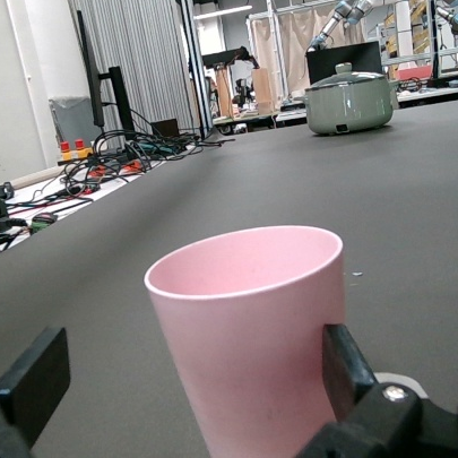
- Operator question: is the pink cup located at (x=243, y=300) on the right of the gripper?
- yep
